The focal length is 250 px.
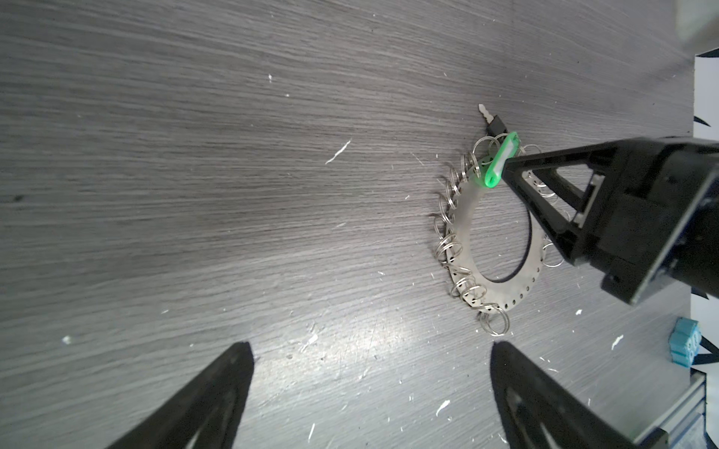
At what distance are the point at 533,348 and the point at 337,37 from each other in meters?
0.33

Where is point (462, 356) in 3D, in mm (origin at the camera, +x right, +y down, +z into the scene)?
(83, 117, 222)

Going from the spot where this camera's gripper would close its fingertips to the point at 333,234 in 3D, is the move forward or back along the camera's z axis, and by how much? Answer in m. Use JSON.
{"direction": "forward", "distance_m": 0.075}

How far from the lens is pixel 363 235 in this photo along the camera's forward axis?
0.18m

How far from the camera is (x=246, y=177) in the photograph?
145 millimetres

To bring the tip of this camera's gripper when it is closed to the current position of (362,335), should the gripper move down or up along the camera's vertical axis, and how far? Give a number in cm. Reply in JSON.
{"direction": "down", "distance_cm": 3.0}

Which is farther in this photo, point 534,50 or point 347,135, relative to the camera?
point 534,50

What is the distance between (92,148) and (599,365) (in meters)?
0.52

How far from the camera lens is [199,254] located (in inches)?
5.37

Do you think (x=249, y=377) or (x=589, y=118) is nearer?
(x=249, y=377)

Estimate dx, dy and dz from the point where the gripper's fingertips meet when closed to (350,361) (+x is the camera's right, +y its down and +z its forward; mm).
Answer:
(-12, 46, 82)

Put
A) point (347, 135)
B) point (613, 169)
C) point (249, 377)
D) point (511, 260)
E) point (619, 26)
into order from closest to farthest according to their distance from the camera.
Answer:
point (249, 377), point (613, 169), point (347, 135), point (511, 260), point (619, 26)

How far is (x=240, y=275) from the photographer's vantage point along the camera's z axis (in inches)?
5.72

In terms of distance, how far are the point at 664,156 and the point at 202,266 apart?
0.759ft

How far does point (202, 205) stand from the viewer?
136mm

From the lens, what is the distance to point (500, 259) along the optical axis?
0.788 ft

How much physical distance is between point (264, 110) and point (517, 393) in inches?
6.67

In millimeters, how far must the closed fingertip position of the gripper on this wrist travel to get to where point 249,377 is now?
46

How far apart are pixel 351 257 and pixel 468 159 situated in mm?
131

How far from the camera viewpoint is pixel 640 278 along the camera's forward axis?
10.9 cm

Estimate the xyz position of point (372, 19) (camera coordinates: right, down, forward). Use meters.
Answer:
(0.002, -0.128, 0.177)

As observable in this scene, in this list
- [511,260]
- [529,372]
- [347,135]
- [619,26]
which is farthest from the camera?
[619,26]

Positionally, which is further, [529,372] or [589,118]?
[589,118]

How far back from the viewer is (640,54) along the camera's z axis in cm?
35.9

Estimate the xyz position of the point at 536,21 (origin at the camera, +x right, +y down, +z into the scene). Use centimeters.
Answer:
(17.1, -18.5, 25.6)

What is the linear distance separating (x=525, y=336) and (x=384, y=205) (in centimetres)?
20.9

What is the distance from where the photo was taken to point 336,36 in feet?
0.55
